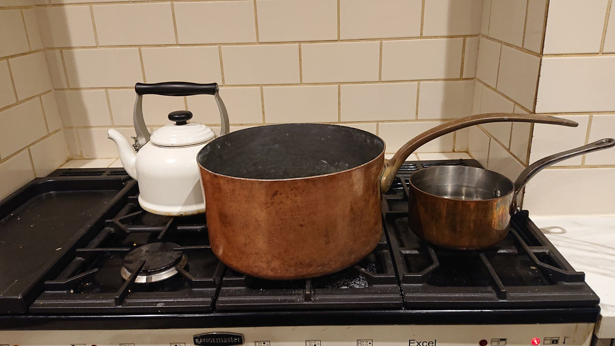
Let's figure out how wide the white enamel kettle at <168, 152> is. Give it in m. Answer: 0.216 m
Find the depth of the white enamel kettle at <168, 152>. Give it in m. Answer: 1.061 m
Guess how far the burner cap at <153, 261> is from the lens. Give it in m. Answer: 0.957 m
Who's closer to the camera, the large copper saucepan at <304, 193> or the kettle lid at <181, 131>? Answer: the large copper saucepan
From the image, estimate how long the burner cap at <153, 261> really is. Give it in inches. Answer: 4.2 in
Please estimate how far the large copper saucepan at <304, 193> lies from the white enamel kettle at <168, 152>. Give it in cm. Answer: 33.8 cm
